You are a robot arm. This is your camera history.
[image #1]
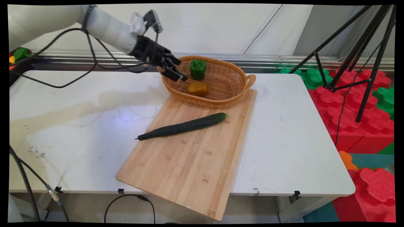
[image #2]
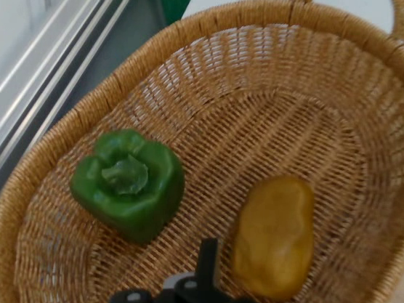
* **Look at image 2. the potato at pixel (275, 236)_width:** 0.054 m.
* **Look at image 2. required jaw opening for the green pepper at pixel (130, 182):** 0.078 m.
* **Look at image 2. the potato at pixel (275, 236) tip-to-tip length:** 0.088 m.
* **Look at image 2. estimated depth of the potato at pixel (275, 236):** 0.296 m.
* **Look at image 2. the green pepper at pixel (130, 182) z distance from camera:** 0.309 m.
